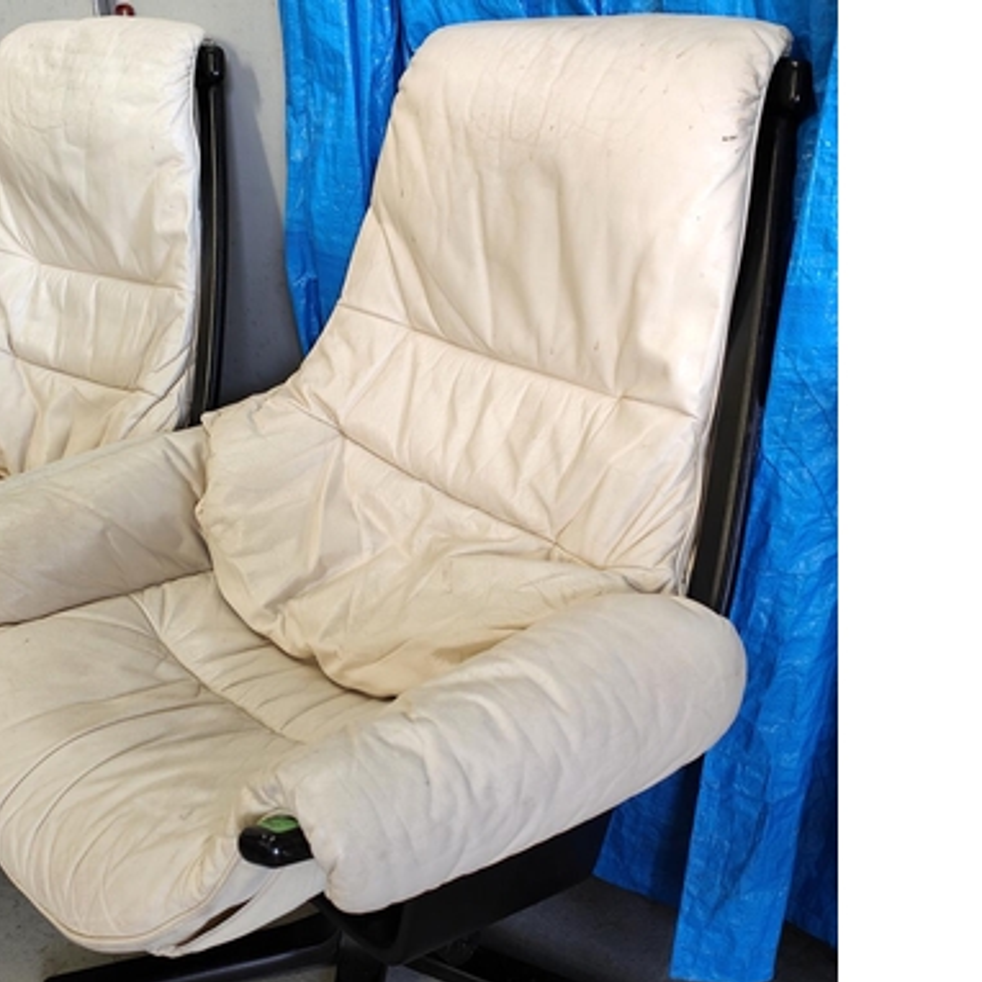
Find the depth of the cream leather backrest cushion at (505, 350). In m, please. Tell me briefly.
1.95 m.
The cream leather armrest at (512, 744): more than 0.7 m from the lens or not? True or false?
True
From the camera, how far is the point at (548, 592)? In m, please. Tell me briefly.
Estimated at 1.83 m.
Which has the larger depth value, the point at (88, 230) or the point at (520, 201)? Answer in a sentence.
The point at (88, 230) is the farther one.
If you measured straight from the cream leather backrest cushion at (505, 350) to the cream leather armrest at (512, 744) with a ruler, what would you get? In m, please. Answer in a sentence.
It comes to 0.54 m.
Compute the norm of the vector from the point at (520, 201) to the point at (88, 230). In m, please. Tell me briefly.
approx 0.75 m
Give the depth of the point at (541, 111) relative to the camera. In m, please. Tell me briefly.
Depth: 1.84 m.
Could you work out the distance between the point at (541, 111) and the point at (548, 592)? In m, please. Tell me briefly.
Roughly 0.45 m in a straight line.
